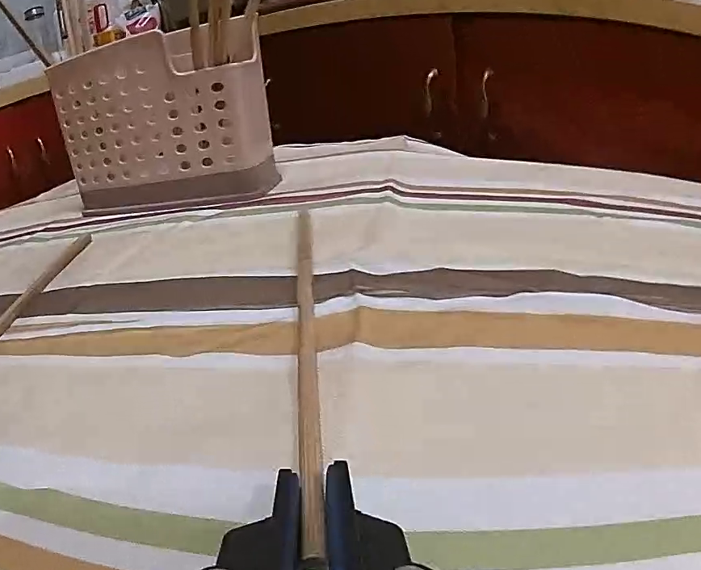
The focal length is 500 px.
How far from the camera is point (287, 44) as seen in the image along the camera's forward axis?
79.3 cm

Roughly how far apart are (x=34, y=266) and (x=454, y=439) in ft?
1.035

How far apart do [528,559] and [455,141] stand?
66.0 cm

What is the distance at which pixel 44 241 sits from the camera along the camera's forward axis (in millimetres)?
353

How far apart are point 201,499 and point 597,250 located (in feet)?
0.749

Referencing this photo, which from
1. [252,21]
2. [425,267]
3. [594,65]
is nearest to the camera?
[425,267]

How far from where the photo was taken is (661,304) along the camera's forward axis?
0.194 metres

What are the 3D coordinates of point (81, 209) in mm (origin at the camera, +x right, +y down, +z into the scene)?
(-259, -82, 431)

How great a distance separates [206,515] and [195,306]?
12.1cm

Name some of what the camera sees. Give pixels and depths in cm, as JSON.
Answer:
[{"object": "beige perforated plastic holder", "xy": [165, 128], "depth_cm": 34.7}, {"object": "striped tabletop", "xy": [548, 383], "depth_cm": 15.6}, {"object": "light wooden countertop", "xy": [588, 6], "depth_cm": 47.2}]

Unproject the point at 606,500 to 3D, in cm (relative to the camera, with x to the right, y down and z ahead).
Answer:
(7.0, 5.4, 11.1)

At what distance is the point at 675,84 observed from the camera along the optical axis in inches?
18.04

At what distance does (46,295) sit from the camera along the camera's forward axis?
0.259 meters

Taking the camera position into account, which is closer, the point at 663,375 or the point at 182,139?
the point at 663,375

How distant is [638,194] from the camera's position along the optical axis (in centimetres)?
33.6

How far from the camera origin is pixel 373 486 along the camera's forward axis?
12.4 centimetres

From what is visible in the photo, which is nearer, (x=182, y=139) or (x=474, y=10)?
(x=182, y=139)

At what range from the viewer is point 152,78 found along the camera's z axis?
1.071 ft
